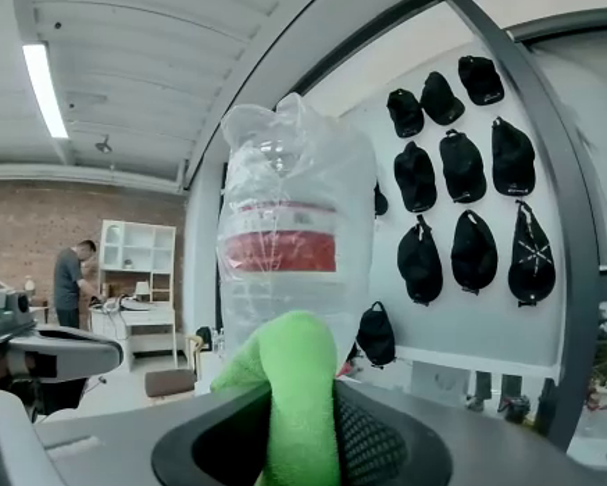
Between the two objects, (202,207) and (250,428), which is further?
(202,207)

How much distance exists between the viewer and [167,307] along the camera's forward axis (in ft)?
8.16

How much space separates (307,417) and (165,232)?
3.41 metres

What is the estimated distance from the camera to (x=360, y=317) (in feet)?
1.04

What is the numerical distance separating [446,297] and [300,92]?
5.721 feet

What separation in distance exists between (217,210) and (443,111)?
7.853 ft

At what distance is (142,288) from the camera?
96.13 inches

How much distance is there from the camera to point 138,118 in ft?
6.31

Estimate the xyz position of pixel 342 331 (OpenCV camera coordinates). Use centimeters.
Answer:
(5.8, 12.9, 28.9)

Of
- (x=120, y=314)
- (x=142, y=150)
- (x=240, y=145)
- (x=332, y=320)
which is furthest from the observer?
(x=142, y=150)

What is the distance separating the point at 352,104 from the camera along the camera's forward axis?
3.538 feet

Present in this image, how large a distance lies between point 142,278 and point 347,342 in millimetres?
3245

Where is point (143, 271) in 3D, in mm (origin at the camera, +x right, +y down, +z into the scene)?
(-2242, 326, 2513)

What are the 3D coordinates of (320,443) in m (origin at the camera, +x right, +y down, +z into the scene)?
(0.008, 0.089, 0.068)

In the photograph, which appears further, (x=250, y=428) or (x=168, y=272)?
(x=168, y=272)

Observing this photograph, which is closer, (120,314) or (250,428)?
(250,428)

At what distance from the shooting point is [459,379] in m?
0.57

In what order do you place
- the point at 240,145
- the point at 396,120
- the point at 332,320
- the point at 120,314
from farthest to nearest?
the point at 120,314
the point at 396,120
the point at 240,145
the point at 332,320

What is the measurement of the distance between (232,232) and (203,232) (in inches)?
89.35

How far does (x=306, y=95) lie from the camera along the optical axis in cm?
149.0

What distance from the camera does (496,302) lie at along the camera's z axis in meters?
0.47

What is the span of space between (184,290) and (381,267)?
2720 mm

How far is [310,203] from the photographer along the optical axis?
0.963 feet
